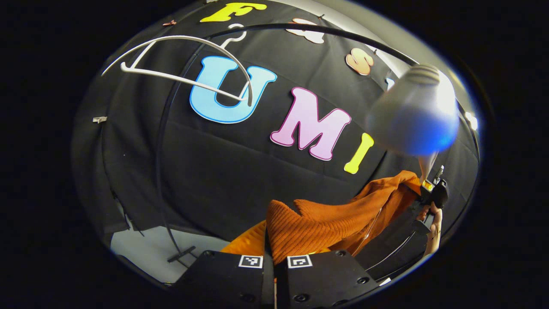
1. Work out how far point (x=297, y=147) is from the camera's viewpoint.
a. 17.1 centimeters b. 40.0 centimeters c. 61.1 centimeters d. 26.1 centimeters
c
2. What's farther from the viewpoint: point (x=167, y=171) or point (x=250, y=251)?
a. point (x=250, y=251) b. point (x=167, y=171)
b
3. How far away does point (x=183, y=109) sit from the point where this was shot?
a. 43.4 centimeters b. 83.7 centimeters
a
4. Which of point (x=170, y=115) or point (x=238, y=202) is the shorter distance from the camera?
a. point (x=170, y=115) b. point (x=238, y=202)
a
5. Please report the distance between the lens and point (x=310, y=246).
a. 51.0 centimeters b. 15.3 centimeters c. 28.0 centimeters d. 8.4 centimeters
d
